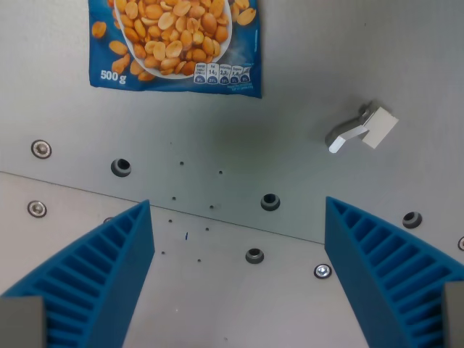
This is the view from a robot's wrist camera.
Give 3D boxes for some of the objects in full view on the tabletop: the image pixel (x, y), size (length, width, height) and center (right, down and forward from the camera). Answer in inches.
1. white metal bracket: [375, 123], [2.2, 1.1, 0.8], [4.2, -1.4, 14.4] in

